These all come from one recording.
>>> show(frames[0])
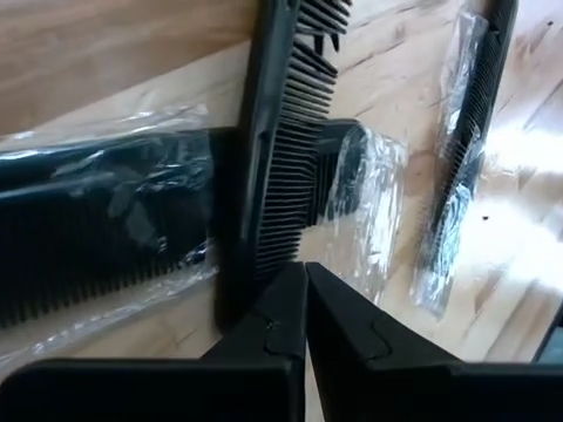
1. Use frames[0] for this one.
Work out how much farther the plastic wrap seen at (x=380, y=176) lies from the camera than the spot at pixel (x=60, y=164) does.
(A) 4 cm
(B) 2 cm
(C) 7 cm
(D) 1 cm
C
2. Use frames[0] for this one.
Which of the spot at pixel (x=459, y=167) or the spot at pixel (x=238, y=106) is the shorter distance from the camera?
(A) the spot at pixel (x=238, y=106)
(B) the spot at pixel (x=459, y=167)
A
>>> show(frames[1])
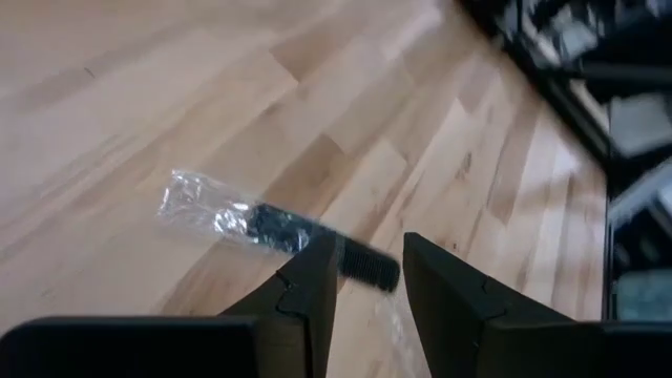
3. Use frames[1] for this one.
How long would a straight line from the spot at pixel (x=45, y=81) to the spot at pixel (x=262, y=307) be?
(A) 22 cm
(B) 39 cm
A
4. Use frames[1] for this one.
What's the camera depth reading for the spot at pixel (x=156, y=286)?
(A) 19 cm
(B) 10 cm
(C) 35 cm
A
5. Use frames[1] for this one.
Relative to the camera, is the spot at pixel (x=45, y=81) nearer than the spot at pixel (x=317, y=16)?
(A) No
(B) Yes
B
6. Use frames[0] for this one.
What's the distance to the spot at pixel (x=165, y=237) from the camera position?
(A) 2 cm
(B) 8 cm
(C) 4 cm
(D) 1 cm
B
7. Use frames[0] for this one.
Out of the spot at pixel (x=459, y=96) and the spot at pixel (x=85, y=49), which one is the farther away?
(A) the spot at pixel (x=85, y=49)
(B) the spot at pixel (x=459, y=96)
B
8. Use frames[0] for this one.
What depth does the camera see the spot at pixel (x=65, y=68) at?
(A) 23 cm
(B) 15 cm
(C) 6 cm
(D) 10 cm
C
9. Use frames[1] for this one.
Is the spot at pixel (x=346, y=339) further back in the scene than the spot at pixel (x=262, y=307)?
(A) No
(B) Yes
B
